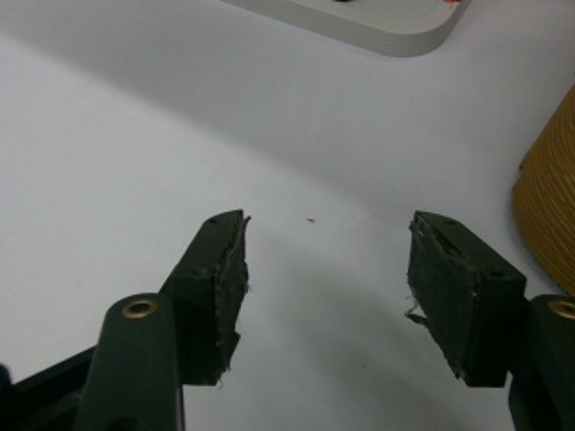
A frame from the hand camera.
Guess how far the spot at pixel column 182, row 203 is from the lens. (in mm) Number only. 148
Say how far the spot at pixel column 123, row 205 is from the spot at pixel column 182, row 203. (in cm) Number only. 2.3
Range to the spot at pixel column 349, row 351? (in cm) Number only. 11.7
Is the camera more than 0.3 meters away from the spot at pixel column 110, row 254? no
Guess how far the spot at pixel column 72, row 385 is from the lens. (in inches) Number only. 2.5
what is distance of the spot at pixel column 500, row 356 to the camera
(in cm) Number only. 6.8
